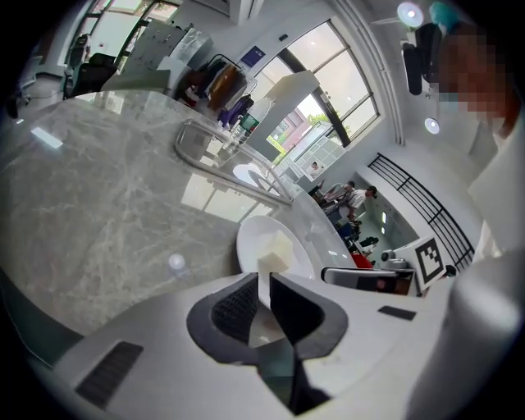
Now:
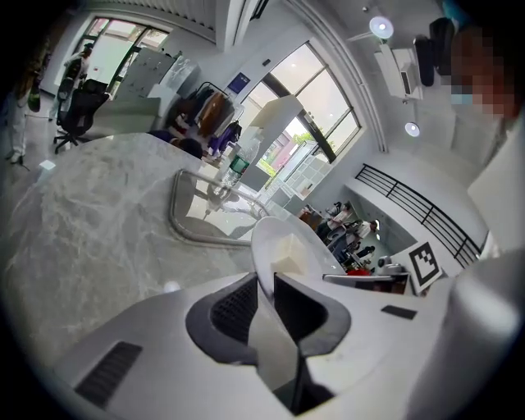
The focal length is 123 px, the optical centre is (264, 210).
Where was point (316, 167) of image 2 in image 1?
[328, 149]
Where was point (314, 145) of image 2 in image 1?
[329, 127]
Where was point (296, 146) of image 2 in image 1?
[310, 127]
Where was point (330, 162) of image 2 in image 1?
[344, 146]
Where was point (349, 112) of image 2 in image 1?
[368, 98]
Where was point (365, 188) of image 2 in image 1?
[377, 178]
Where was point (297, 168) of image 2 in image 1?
[309, 149]
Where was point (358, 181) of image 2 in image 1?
[370, 170]
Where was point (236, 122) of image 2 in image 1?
[248, 96]
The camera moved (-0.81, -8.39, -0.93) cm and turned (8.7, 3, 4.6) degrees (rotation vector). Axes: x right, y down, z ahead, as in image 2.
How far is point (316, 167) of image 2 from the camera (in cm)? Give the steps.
Match in image 1: (328, 149)
Lens distortion: too large to triangulate
Estimated depth ≈ 307.7 cm
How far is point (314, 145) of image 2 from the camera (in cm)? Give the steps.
Match in image 1: (329, 127)
Lens distortion: too large to triangulate
Estimated depth ≈ 354.2 cm
